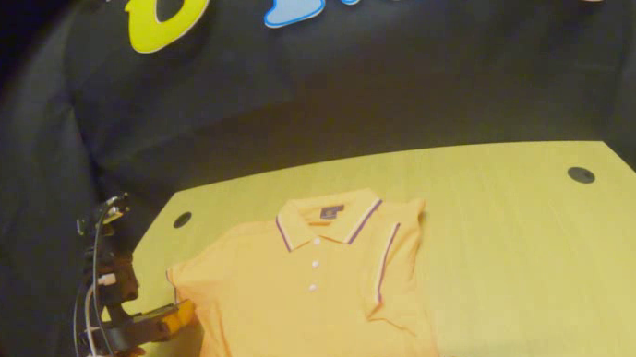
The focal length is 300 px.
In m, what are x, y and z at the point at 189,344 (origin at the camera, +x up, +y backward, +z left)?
(-0.246, -0.342, 0.214)

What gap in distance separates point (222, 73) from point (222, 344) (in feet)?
1.817

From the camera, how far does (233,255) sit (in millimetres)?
487

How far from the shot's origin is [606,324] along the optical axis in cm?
15.6

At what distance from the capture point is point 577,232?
28.2 centimetres

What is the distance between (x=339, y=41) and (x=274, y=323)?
0.511 m

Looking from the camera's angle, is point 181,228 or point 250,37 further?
point 181,228

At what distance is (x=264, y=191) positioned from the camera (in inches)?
26.03

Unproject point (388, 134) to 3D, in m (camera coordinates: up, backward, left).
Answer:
(0.108, -0.605, -0.141)

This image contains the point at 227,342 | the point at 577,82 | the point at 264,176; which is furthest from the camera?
the point at 264,176

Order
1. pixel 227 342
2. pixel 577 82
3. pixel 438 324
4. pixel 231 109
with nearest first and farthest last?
pixel 438 324, pixel 227 342, pixel 577 82, pixel 231 109

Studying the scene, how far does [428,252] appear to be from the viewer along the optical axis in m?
0.355

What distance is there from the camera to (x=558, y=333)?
0.180 meters

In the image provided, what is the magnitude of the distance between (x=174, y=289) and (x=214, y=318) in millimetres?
149

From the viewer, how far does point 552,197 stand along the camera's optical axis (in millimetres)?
359

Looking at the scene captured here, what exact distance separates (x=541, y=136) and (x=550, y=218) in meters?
0.288

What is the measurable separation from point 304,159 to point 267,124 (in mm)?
131

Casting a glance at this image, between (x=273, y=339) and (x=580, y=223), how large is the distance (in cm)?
46.1

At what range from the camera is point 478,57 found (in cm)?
43.8

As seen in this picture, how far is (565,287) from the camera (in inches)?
8.77

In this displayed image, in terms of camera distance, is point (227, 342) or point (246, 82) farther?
point (246, 82)

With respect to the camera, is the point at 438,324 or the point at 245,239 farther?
the point at 245,239

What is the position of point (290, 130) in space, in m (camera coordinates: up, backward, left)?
(0.120, -0.648, 0.066)
